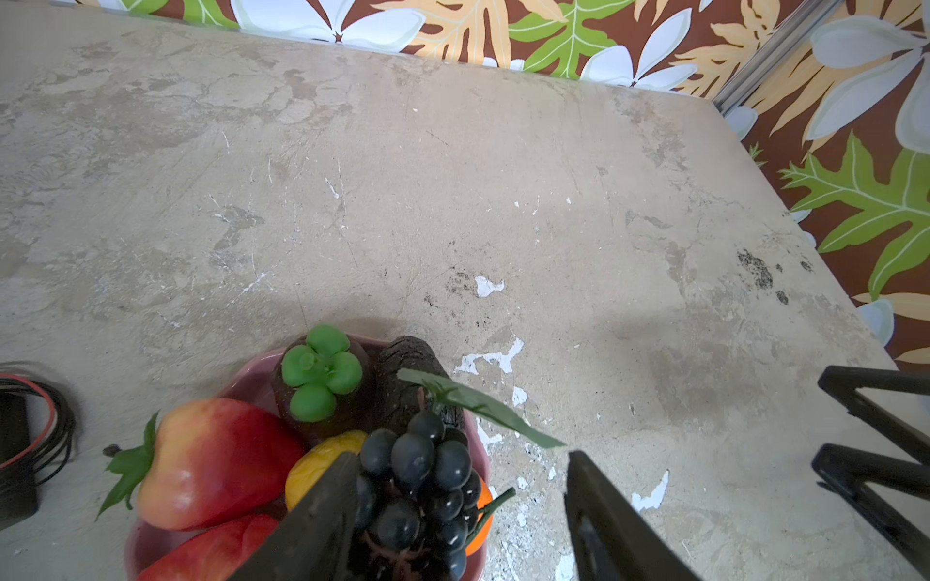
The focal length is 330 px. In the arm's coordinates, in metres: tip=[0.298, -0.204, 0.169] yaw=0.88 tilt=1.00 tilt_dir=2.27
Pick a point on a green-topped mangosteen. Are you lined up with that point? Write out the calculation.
Green-topped mangosteen: pixel (319, 371)
Where the gripper would land if lowered straight down: (403, 477)
Offset right in the picture ~ -0.057 m
Offset up in the picture ~ 0.047 m
Picture right, in the arm's axes = (cos(yaw), sin(yaw)) = (cos(0.88), sin(0.88)) = (0.637, 0.771)
Picture up, in the arm's axes = (-sin(yaw), cos(yaw)) = (-0.771, 0.637)
Move = offset right * picture right + offset up * picture up = -0.057 * (0.637, 0.771) + 0.047 * (-0.771, 0.637) = (-0.073, -0.014) m
New position = tip + move = (0.298, -0.204) + (-0.073, -0.014) = (0.225, -0.218) m
Distance to move = sqrt((-0.073)**2 + (-0.014)**2) = 0.074 m
Lined up (within 0.02 m)? 0.074 >= 0.02, so no
